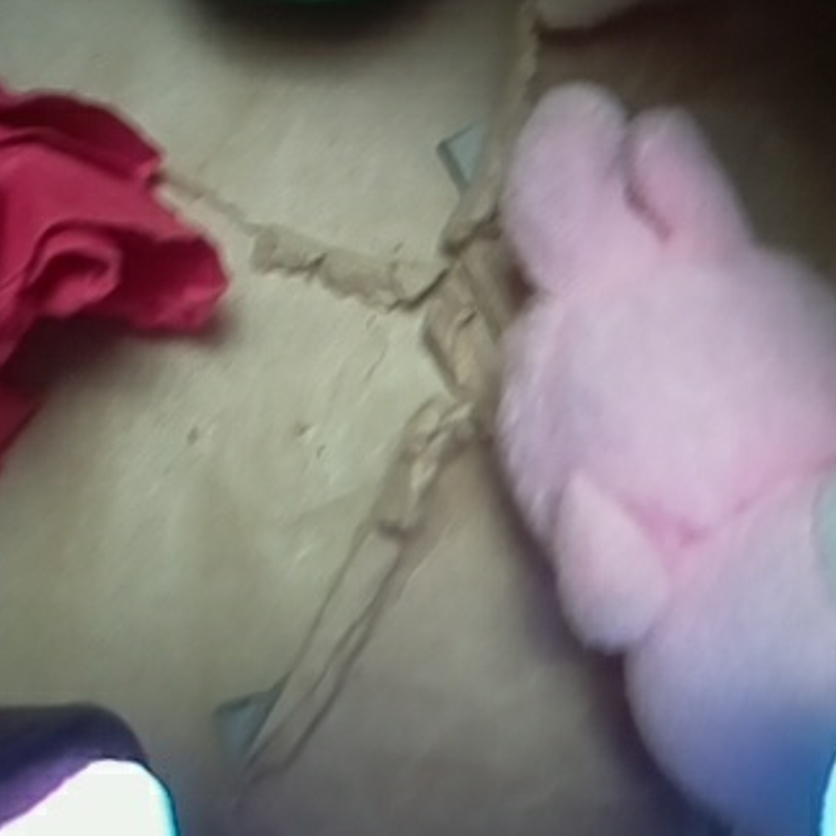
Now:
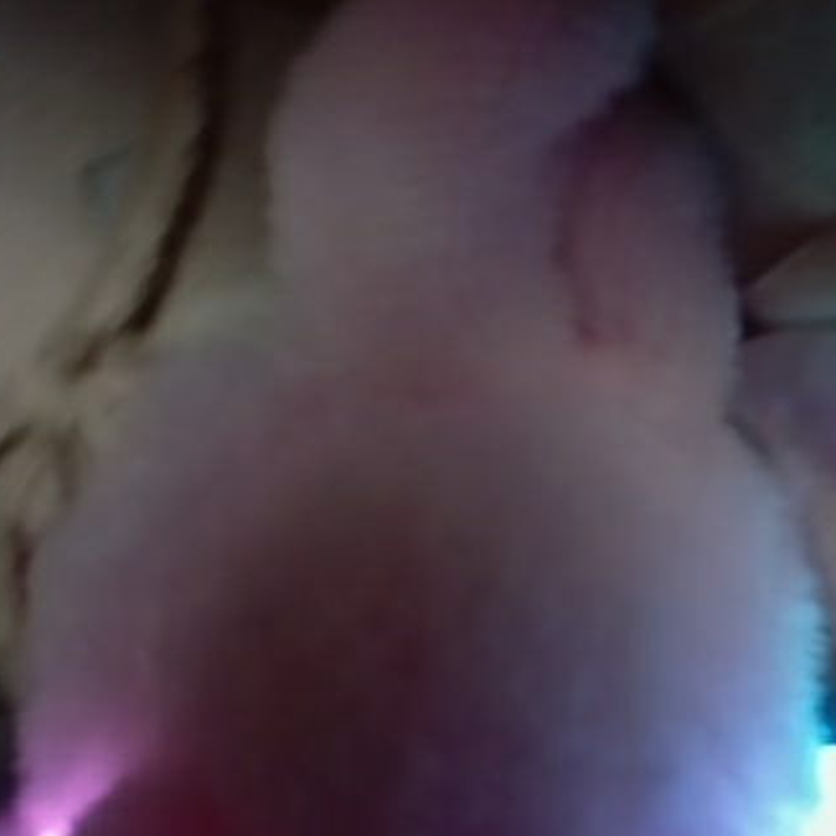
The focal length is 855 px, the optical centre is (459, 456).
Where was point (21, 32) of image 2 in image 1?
[391, 82]
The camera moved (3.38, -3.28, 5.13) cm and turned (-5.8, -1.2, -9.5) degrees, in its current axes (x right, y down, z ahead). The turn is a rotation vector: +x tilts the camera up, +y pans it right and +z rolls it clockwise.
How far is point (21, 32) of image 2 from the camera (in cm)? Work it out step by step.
In image 1: (391, 82)
Lens distortion: too large to triangulate
Depth by eye ~ 5.9 cm
